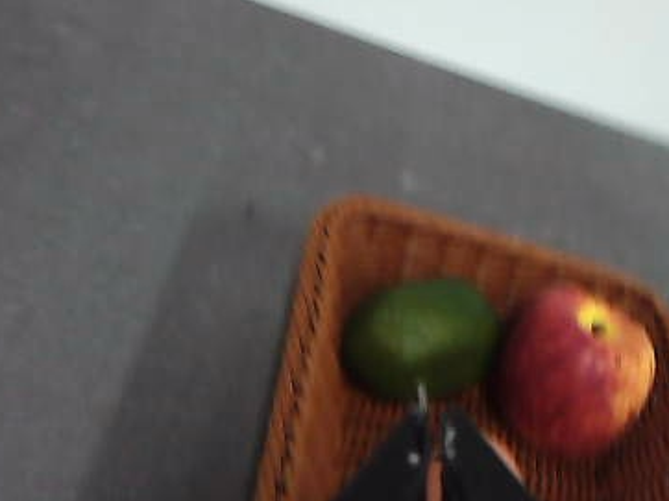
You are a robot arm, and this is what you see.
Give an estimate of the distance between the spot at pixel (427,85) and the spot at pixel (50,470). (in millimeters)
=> about 446mm
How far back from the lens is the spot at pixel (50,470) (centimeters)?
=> about 34.4cm
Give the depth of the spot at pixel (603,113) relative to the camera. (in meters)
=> about 0.734m
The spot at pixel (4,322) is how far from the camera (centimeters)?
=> about 39.1cm
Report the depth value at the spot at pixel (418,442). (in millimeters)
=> about 114mm
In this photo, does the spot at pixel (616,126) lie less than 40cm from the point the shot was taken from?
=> no
